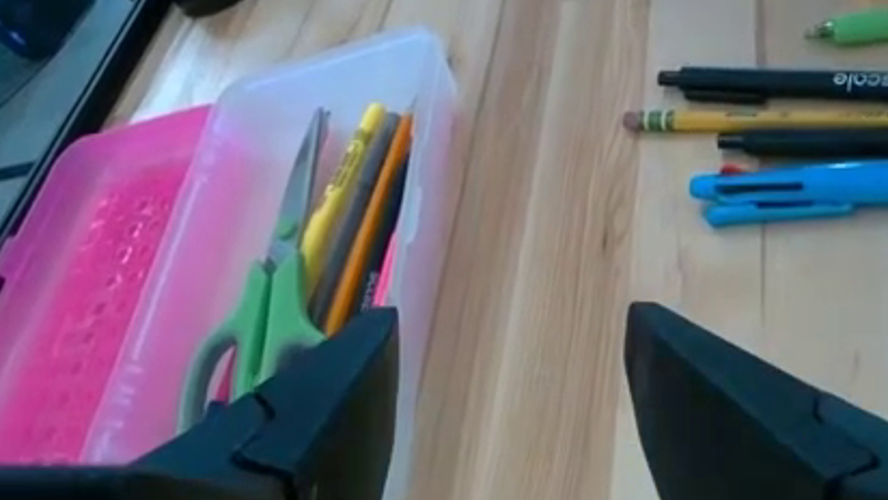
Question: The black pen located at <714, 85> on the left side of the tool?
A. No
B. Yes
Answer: A

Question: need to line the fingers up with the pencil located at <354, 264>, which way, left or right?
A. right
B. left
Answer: B

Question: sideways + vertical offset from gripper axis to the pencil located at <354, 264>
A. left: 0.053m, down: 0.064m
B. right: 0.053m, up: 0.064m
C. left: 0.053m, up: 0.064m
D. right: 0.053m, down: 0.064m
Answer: A

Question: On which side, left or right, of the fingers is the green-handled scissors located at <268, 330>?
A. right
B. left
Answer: B

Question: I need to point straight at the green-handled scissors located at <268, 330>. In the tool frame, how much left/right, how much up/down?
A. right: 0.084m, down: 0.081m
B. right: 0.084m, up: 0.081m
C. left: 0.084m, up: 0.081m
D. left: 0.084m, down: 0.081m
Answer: D

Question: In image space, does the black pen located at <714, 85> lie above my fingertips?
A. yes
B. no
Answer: A

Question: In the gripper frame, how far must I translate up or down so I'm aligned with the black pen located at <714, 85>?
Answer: up: 0.013m

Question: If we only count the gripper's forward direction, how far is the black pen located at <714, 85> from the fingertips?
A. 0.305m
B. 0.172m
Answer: B

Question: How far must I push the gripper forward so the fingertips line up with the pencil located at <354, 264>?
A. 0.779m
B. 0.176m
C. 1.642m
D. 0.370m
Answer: B

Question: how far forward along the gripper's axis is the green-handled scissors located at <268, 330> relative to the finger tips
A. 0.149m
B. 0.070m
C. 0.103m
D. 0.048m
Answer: A

